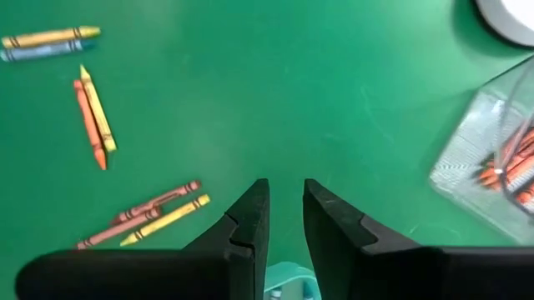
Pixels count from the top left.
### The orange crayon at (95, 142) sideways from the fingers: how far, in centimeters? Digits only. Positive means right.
-17.5

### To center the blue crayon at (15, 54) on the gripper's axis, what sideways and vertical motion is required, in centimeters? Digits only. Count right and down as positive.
[-26.3, -4.8]

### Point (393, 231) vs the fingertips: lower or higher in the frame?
lower

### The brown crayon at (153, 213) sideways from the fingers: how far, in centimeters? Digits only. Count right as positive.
-11.6

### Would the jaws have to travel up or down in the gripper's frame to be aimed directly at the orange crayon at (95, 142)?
down

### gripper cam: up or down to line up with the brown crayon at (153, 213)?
down

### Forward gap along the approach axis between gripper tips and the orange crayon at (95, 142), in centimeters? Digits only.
15.0

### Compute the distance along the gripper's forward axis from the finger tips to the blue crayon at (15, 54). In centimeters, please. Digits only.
19.1

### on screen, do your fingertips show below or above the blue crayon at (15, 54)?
below

